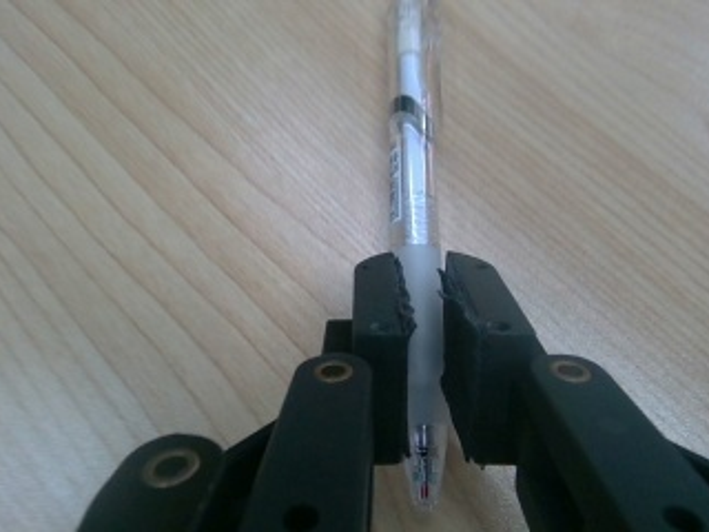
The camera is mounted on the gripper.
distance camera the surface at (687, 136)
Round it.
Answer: Looks like 13 cm.
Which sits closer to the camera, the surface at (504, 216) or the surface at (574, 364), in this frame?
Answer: The nearer one is the surface at (574, 364).
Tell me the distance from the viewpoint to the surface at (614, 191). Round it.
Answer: It's about 12 cm away.
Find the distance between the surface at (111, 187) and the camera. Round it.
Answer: About 14 cm.
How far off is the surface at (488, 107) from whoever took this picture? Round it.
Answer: Its depth is about 14 cm.
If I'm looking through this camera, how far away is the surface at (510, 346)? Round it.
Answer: 7 cm from the camera.
